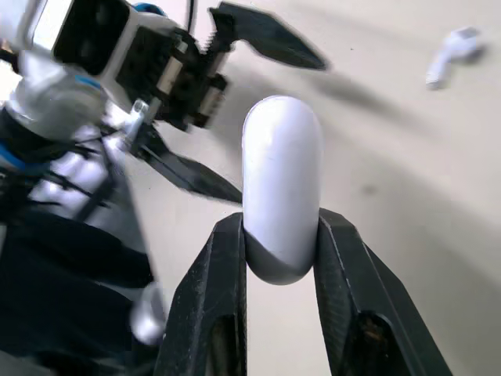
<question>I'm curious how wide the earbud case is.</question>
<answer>The width of the earbud case is 20 mm.</answer>
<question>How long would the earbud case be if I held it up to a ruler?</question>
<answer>From one end to the other, the earbud case is roughly 50 mm.</answer>
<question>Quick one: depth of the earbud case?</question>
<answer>Along the camera's viewing axis, the earbud case is 75 mm out.</answer>
